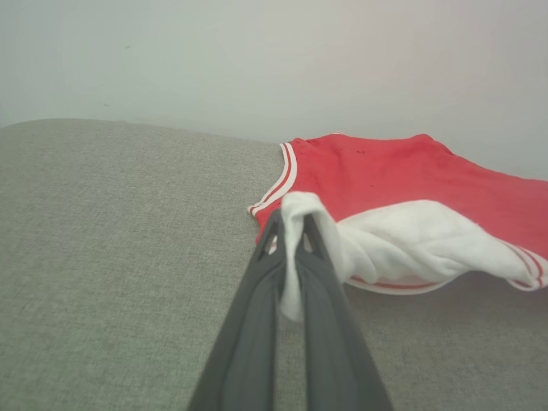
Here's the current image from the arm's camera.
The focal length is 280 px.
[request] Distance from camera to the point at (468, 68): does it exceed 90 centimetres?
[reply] No.
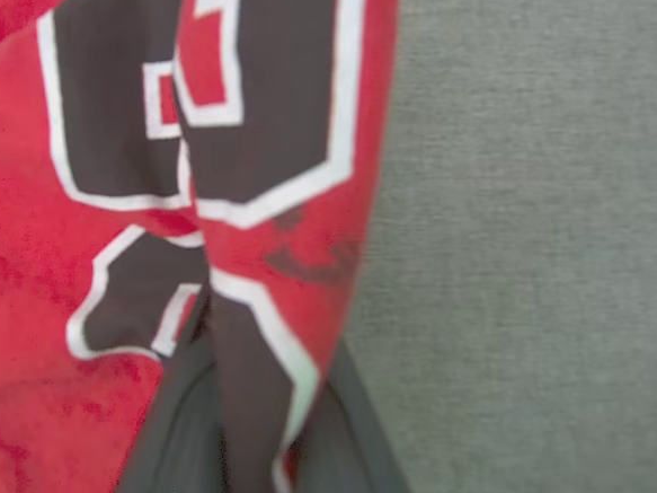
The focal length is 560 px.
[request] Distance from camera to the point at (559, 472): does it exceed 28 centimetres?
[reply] No.
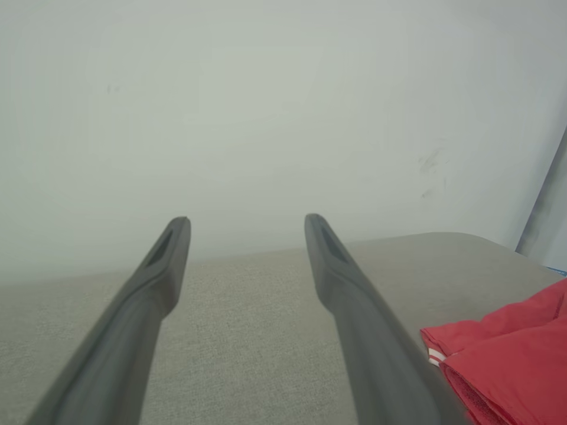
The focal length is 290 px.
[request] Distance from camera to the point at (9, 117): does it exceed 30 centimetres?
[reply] Yes.
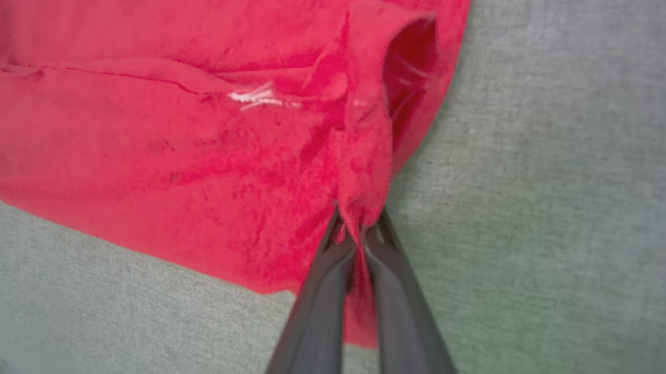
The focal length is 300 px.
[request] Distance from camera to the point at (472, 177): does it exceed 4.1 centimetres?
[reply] Yes.
